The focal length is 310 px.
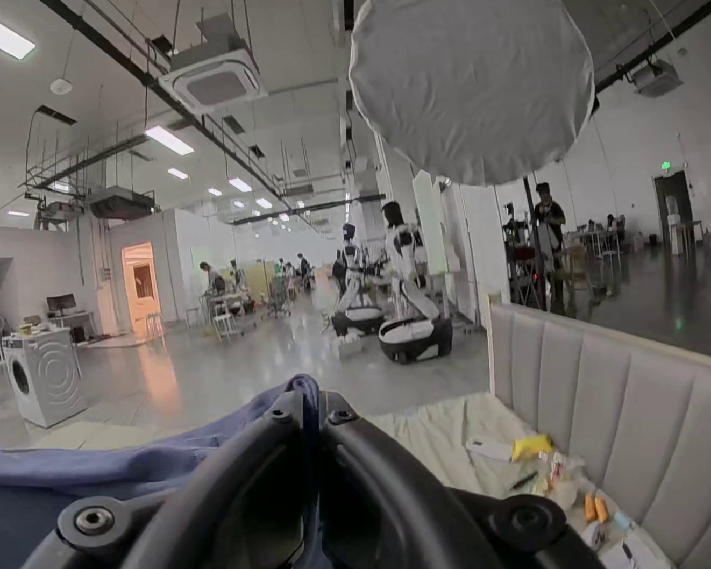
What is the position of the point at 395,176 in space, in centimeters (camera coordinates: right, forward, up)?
(84.6, 588.6, 215.0)

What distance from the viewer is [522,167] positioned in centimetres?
94.7

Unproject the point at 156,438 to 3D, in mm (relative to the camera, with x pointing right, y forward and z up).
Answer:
(-778, 958, -646)

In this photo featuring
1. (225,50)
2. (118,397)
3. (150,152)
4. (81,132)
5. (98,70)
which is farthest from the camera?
(150,152)

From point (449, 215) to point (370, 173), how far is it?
4.042 m

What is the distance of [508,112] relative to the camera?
2.661 ft

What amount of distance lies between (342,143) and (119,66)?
5.669m

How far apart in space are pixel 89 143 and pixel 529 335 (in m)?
8.716

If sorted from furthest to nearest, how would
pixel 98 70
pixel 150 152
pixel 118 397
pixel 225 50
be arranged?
1. pixel 150 152
2. pixel 98 70
3. pixel 118 397
4. pixel 225 50

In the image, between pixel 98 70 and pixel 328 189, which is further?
pixel 328 189

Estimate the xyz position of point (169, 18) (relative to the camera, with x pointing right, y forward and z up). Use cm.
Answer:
(-269.8, 282.1, 409.4)

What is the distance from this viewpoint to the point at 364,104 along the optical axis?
0.989 meters

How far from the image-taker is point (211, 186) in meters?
7.162

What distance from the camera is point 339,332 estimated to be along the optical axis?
13.233ft

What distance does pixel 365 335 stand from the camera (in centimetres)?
409.1

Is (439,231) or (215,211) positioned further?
(215,211)

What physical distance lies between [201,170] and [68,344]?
644.6 cm

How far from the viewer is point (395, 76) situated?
860 millimetres

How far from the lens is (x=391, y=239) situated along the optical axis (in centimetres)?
287.2

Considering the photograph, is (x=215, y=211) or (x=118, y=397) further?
(x=215, y=211)

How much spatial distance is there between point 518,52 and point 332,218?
22.900ft

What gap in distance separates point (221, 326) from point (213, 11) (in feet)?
18.983

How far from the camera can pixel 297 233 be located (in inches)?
294.00
